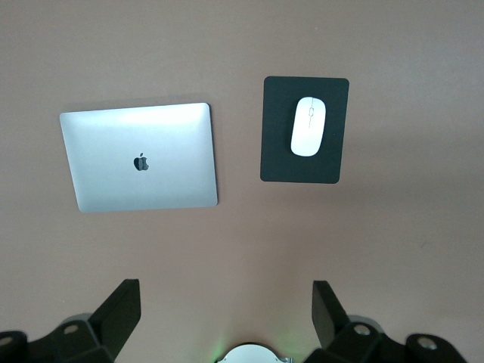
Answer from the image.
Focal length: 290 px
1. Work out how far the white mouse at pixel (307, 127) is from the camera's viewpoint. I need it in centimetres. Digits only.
55.4
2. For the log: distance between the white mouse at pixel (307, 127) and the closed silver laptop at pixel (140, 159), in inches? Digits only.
13.5
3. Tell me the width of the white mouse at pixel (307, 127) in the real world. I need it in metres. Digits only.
0.057
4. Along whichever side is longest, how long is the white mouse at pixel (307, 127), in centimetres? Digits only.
11.2
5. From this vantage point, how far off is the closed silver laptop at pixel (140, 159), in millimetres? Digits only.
603
